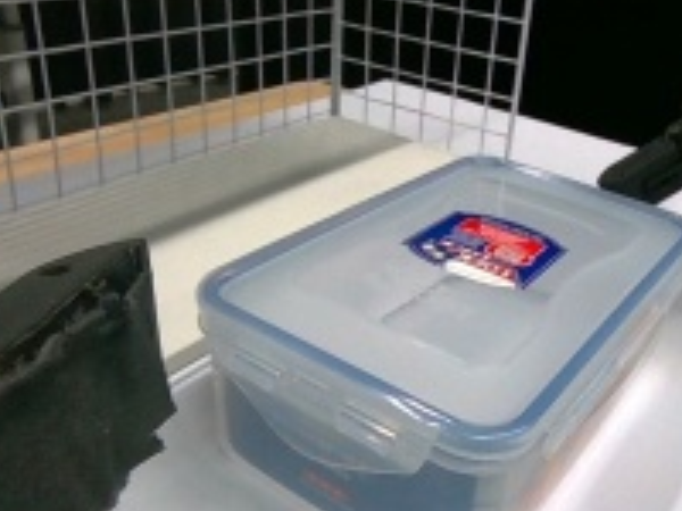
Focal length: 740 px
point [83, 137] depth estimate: 0.509 meters.
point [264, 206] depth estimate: 0.434 meters.
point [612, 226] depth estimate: 0.304 meters.
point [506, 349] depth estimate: 0.225 meters.
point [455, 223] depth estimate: 0.295 meters.
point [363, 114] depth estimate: 0.607 meters.
